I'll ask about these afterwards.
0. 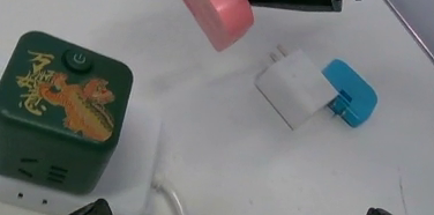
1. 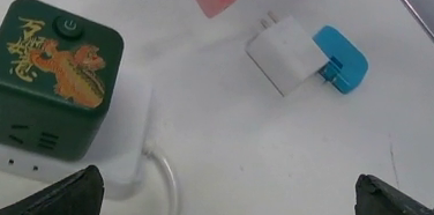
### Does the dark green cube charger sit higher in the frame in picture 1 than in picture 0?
yes

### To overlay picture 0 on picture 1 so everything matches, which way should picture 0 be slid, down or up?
up

